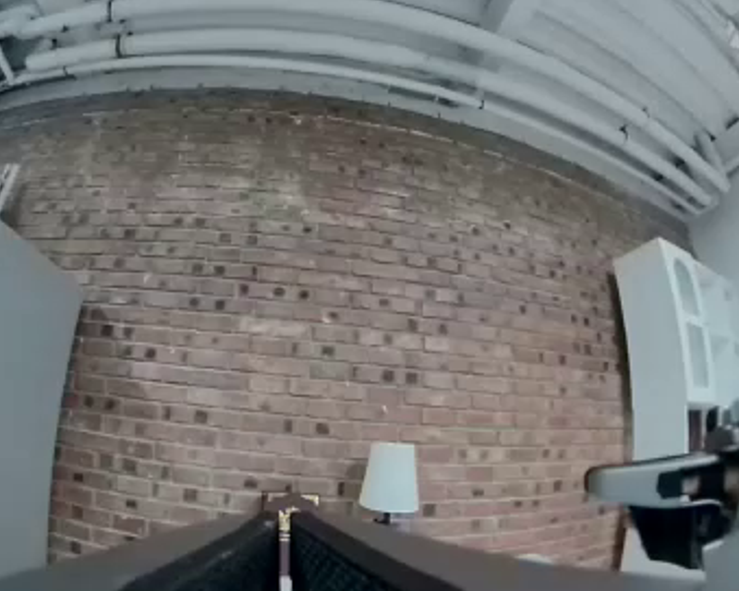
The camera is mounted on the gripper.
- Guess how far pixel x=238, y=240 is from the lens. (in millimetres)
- Approximately 1037 mm.
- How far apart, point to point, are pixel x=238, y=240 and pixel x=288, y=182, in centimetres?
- Close to 30.9 cm.
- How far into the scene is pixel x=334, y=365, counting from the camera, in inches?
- It's about 38.7 in away.
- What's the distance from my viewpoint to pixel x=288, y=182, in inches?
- About 46.3 in.
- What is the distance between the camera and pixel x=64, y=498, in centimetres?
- About 57.8 cm.
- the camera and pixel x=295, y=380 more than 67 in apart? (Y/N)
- N
